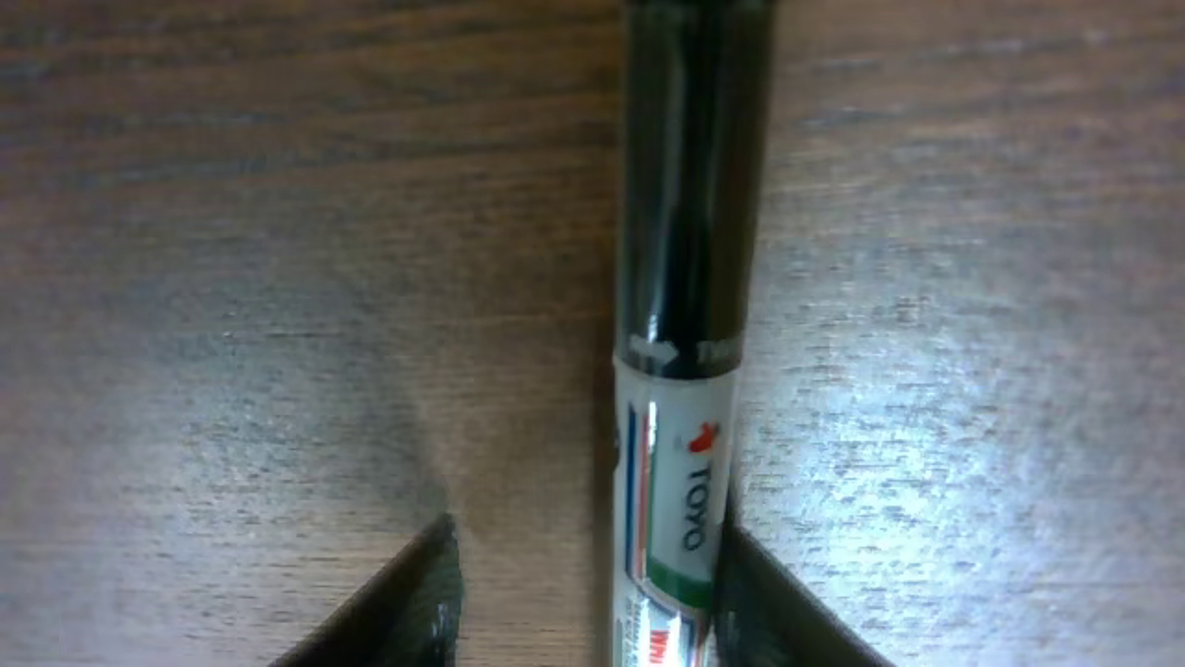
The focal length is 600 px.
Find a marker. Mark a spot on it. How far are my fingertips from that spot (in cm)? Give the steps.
Where the fingertips would meet: pixel (585, 551), depth: about 9.5 cm
Marker: pixel (697, 43), depth: about 5.8 cm
Forward = object depth - fingertip depth = 5.8 - 9.5 = -3.7 cm
Right of the fingertips: about 1.1 cm
Down from the fingertips: about -6.3 cm
Distance = sqrt(forward^2 + right^2 + down^2) = sqrt((-3.7)^2 + 1.1^2 + (-6.3)^2) = 7.4 cm
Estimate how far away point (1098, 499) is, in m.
0.088
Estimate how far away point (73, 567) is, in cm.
11.8
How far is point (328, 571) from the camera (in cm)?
11.1
